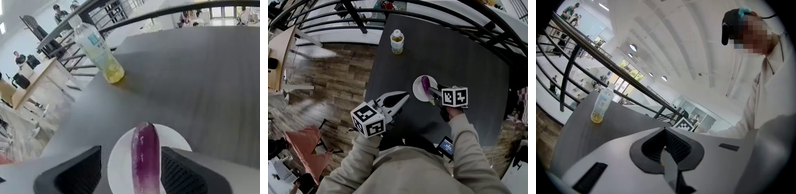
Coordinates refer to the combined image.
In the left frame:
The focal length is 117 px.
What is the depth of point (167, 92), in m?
0.254
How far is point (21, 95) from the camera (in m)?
1.067
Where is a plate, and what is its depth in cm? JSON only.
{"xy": [120, 168], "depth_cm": 18.4}
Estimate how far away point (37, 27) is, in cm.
170.7
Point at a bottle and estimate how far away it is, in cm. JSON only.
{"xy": [98, 54], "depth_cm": 29.1}
